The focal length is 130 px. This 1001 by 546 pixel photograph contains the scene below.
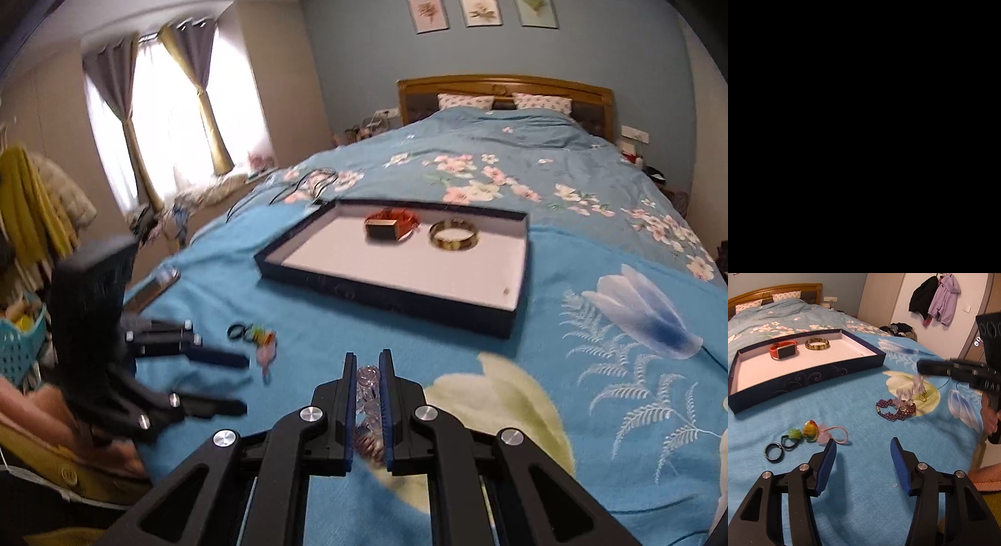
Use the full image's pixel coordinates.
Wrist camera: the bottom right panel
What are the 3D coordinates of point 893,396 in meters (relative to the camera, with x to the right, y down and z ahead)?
(0.047, -0.020, 0.216)

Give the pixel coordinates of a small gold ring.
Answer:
(923, 396)

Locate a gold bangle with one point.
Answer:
[817,344]

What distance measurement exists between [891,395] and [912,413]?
48 mm

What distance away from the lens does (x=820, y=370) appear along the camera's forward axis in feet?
0.605

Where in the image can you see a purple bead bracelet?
[894, 410]

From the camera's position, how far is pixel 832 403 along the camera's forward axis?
17.7cm

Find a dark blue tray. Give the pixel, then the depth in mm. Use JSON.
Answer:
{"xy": [809, 375], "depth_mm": 179}

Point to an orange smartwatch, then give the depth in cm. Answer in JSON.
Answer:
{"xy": [784, 351], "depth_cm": 21.6}

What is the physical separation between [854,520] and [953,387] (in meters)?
0.368

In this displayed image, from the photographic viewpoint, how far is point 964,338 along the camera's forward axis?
40.18 inches

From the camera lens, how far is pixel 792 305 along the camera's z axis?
1123 millimetres

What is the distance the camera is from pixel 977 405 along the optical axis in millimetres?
283

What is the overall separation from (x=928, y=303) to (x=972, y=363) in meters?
1.586

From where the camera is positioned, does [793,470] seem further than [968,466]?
No

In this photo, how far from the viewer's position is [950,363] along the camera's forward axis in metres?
0.131

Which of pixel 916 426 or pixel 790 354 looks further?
pixel 790 354

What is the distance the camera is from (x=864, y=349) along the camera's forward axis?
30.2 centimetres

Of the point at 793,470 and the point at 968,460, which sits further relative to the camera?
the point at 968,460

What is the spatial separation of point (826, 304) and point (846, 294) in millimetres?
429

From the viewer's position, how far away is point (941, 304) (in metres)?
0.956

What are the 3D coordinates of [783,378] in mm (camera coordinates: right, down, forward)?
(-108, -40, 151)

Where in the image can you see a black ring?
(774, 454)
